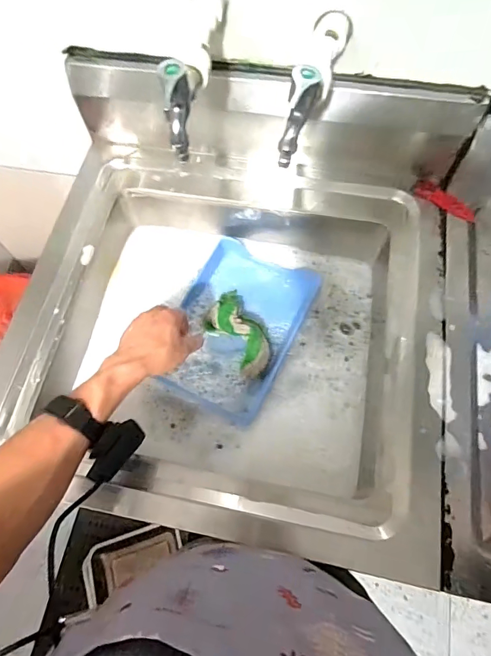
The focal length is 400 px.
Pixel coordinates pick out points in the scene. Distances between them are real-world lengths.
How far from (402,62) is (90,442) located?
24.50 inches

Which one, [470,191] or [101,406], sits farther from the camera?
[470,191]

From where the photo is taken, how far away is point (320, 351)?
2.186 feet

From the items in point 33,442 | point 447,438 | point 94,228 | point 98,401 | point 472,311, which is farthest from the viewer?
point 94,228

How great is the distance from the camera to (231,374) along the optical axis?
26.01 inches

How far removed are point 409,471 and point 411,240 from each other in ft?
1.104

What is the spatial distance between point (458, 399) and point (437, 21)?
483mm

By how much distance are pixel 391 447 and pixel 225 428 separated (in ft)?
0.797

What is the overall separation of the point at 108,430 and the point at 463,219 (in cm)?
59.4

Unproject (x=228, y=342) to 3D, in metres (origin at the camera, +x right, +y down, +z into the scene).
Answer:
(-0.029, 0.025, 0.683)

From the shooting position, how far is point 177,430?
2.046 ft

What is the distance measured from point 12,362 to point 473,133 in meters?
0.720

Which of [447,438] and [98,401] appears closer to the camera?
[98,401]

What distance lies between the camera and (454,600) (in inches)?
48.05

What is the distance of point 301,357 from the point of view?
2.160ft

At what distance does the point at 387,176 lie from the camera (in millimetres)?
814

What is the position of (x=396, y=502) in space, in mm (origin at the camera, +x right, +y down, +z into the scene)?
(178, 206, 476)

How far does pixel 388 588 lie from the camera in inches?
48.93

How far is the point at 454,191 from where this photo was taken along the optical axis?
0.664m

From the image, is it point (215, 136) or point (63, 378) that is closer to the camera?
point (63, 378)

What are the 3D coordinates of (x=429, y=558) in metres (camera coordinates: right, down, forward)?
(0.204, 0.257, 0.447)

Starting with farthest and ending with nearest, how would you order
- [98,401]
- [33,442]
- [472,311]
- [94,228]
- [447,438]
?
[94,228]
[472,311]
[447,438]
[98,401]
[33,442]

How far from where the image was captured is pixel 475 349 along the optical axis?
55.0 cm
